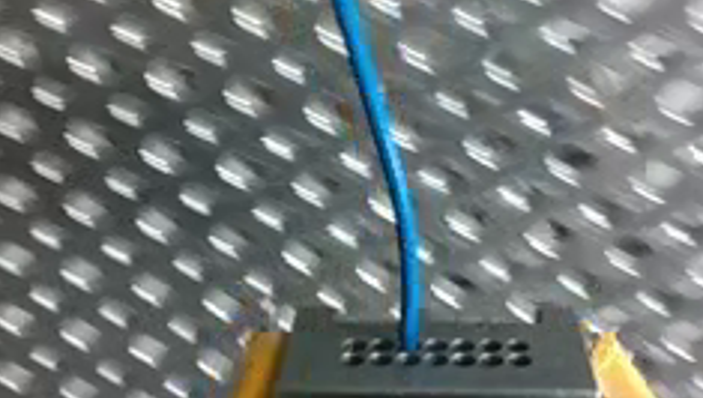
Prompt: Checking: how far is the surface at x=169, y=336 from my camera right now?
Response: approximately 25.6 cm

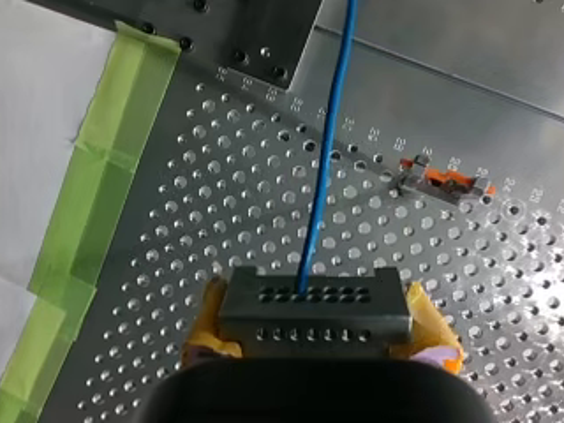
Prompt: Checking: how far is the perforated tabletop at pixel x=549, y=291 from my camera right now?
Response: approximately 36.3 cm

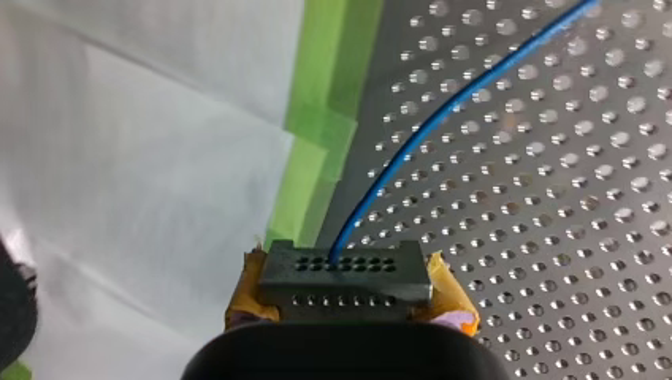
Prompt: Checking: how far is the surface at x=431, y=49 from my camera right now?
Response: approximately 28.9 cm

